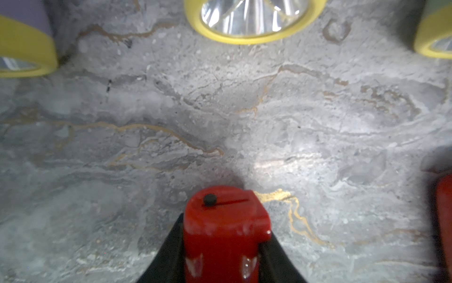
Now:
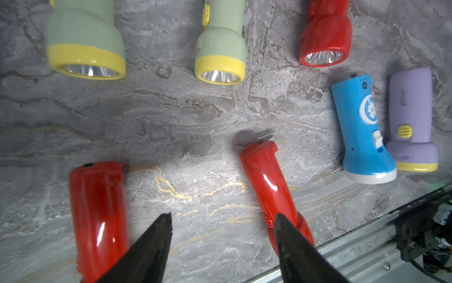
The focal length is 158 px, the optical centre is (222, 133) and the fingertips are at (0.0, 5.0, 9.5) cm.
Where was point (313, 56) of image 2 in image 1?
out of view
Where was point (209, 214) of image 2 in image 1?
[354, 270]
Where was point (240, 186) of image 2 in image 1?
[411, 234]
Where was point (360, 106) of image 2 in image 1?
out of view
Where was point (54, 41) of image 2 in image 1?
out of view
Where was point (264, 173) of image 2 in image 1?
out of view
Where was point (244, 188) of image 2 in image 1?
[417, 238]
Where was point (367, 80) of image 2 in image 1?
out of view
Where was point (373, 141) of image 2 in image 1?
out of view
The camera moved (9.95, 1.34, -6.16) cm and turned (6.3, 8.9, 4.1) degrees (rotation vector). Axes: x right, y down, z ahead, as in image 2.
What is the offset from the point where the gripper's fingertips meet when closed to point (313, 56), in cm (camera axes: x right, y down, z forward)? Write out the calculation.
Same point in image 1: out of view, so can't triangulate
Depth ≈ 16.6 cm
Right of the camera ≈ 9.5 cm
Down from the camera ≈ -7.6 cm
From the fingertips = (right, down, depth) − fingertips = (9.5, -7.6, 16.6) − (0.0, 5.0, 9.5) = (9.5, -12.6, 7.1) cm
Is that point where the fingertips would close? no
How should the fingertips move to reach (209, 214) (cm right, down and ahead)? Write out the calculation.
Same point in image 1: (354, 270)
Lens distortion: small
With the camera's turn undone = (354, 270) rotated by (-6.3, -8.9, -4.1) degrees = (336, 275)
Disparity in x = 336 − 209 = 127 px
Pixels from centre = 336 − 222 = 114 px
Depth = (focal length × move right − pixels from centre × move ahead) / disparity = (158 × 9.95 − 114 × (-6.16)) / 127 = (1572.1 − (-702.24)) / 127 = 2274.34 / 127 = 17.9 cm
Right of the camera ≈ -1.5 cm
Down from the camera ≈ 8.6 cm
From the fingertips = (right, down, depth) − fingertips = (-1.5, 8.6, 17.9) − (0.0, 5.0, 9.5) = (-1.5, 3.6, 8.4) cm
Is that point where the fingertips would close? no
